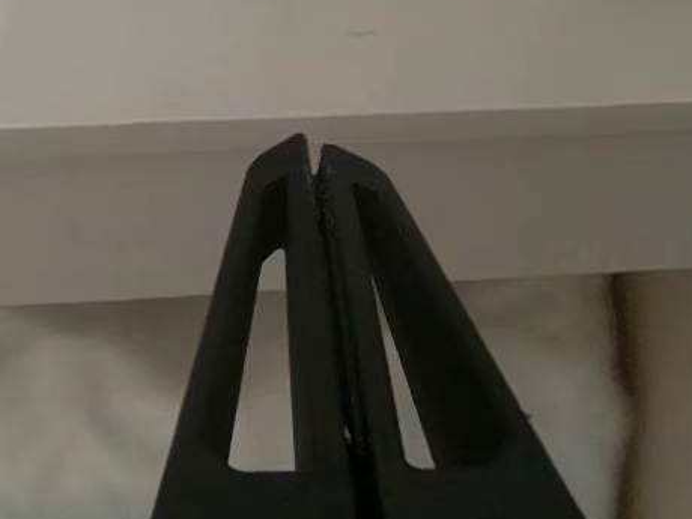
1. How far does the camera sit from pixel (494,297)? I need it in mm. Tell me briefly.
Pixel (494,297) is at a depth of 702 millimeters.
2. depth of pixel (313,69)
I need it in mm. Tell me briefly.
From the lens, pixel (313,69) is about 386 millimeters away.
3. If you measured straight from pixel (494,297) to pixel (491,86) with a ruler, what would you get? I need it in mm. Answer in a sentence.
The segment joining pixel (494,297) and pixel (491,86) has a length of 331 millimeters.
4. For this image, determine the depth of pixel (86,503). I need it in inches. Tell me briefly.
The distance from the camera to pixel (86,503) is 26.3 inches.
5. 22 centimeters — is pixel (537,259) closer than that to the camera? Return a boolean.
False
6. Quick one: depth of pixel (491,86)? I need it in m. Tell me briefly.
The depth of pixel (491,86) is 0.387 meters.
